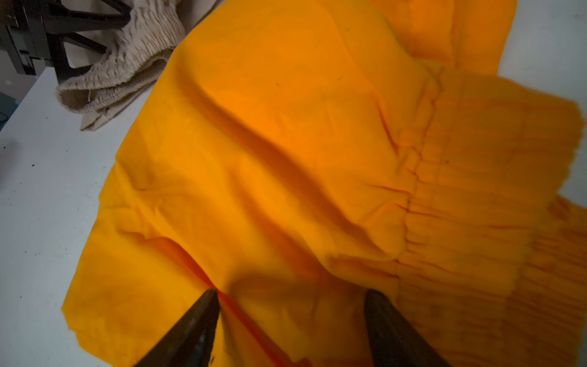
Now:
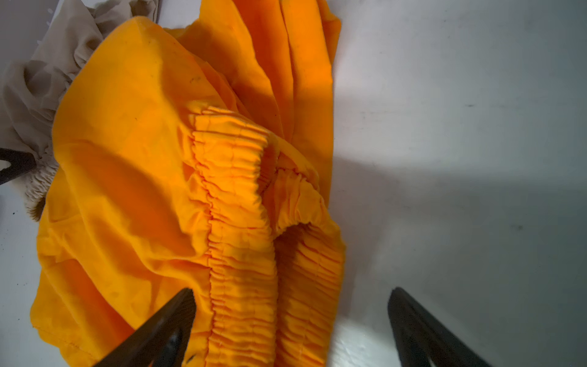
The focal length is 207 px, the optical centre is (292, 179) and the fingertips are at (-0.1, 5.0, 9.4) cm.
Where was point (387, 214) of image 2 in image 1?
out of view
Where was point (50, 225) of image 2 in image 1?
[134, 193]
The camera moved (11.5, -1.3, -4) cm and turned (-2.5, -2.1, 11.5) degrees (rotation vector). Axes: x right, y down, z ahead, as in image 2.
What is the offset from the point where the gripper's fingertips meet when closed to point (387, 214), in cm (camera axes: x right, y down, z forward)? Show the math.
In image 1: out of view, so can't triangulate
Depth ≈ 12.3 cm
Right of the camera ≈ 5.6 cm
Down from the camera ≈ 1.9 cm
From the fingertips = (right, down, depth) − fingertips = (5.6, 1.9, 12.3) − (-0.1, 5.0, 9.4) = (5.7, -3.1, 2.9) cm
Is that point where the fingertips would close? no
